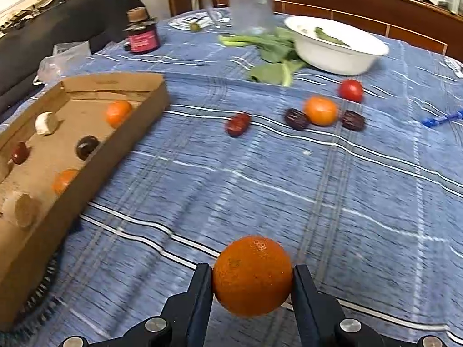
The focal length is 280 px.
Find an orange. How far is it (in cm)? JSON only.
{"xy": [252, 275], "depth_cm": 10.6}
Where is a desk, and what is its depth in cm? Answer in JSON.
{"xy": [344, 203], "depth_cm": 21.2}
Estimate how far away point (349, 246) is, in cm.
18.8
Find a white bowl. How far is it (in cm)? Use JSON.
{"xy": [363, 60], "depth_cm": 31.5}
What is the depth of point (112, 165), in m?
0.24
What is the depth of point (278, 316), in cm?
16.0
